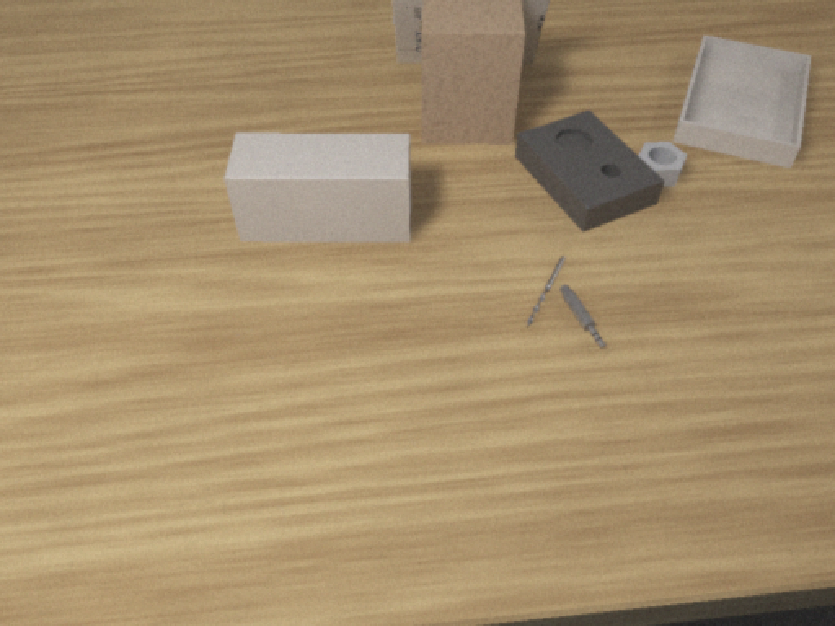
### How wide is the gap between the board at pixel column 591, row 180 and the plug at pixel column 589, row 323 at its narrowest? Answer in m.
approximately 0.046 m

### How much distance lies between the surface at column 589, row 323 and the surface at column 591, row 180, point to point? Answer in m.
approximately 0.096 m

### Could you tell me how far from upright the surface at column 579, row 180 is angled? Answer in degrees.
approximately 90 deg

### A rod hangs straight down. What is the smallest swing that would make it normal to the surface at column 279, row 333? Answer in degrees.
approximately 0 deg

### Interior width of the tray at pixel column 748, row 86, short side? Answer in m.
approximately 0.067 m

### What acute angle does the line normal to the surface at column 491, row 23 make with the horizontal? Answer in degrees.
approximately 90 deg

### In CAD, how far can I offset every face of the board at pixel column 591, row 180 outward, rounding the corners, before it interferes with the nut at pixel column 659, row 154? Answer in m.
approximately 0.003 m

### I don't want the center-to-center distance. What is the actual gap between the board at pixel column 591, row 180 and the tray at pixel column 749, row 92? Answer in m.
approximately 0.045 m

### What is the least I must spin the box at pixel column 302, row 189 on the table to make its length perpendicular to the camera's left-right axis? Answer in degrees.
approximately 89 deg

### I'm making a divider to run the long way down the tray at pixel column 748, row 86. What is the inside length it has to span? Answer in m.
approximately 0.101 m

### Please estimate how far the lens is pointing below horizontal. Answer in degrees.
approximately 51 deg

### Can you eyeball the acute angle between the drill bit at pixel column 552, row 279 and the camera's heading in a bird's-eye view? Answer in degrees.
approximately 27 deg

